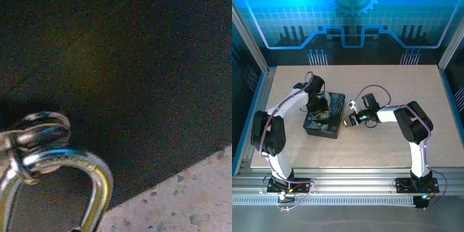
depth from camera for the spot at pixel (206, 177)
(a) 4.9 cm
(b) 10.6 cm
(c) 22.8 cm
(d) 49.1 cm
(b)
In this picture, how far from the camera is the spot at pixel (199, 16)?
(a) 10.9 cm
(b) 3.6 cm
(c) 18.9 cm
(d) 6.3 cm
(d)
The spot at pixel (55, 109) is how far from the camera?
(a) 9.9 cm
(b) 6.8 cm
(b)
Depth of the spot at pixel (142, 94) from the viewer?
(a) 15.6 cm
(b) 7.4 cm
(b)
